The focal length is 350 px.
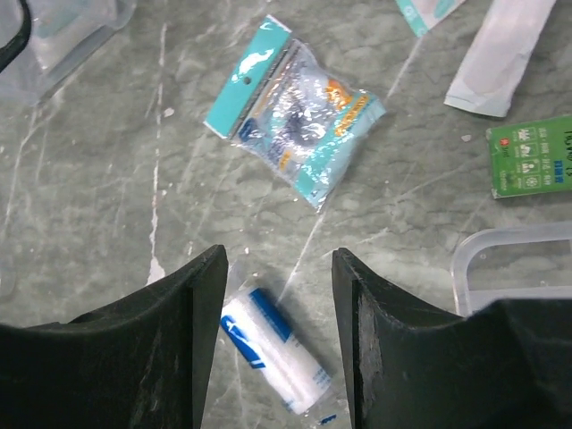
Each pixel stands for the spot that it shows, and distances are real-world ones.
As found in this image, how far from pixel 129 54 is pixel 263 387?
0.886 ft

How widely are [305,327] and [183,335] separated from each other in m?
0.157

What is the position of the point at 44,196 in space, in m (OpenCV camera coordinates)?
(-0.229, -0.015, 0.320)

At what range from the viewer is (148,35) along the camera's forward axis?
0.260 metres

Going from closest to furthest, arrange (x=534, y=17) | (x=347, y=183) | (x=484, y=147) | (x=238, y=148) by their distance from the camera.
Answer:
(x=534, y=17)
(x=484, y=147)
(x=347, y=183)
(x=238, y=148)

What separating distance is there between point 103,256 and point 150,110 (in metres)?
0.132

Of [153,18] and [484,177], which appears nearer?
[484,177]

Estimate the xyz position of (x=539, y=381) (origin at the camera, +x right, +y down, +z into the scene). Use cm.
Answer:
(2.1, 1.4, 2.9)

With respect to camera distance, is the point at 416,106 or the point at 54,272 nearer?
the point at 416,106

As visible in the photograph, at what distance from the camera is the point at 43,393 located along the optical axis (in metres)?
0.045

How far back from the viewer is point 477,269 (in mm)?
193

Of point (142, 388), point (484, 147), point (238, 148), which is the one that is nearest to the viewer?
point (142, 388)

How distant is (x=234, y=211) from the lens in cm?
24.7

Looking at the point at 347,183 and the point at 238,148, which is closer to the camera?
the point at 347,183

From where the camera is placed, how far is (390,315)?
74 millimetres

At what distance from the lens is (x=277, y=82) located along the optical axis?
216 mm

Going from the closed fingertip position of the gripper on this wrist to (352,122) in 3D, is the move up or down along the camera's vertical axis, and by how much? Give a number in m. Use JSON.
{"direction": "up", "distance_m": 0.066}

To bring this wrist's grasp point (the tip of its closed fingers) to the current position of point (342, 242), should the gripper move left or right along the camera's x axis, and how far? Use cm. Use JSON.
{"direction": "right", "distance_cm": 3.4}

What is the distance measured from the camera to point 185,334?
91mm

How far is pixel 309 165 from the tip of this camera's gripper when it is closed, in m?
0.075

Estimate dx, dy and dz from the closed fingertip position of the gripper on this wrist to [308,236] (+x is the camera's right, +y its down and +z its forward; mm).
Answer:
(14, -1, 79)

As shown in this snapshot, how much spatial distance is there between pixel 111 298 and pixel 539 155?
0.321 metres

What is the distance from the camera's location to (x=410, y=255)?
206 millimetres

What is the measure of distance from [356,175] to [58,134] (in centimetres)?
26.5

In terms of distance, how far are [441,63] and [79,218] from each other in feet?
1.000

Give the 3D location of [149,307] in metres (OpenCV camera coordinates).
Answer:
(-0.033, 0.022, 0.082)

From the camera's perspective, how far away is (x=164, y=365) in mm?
76
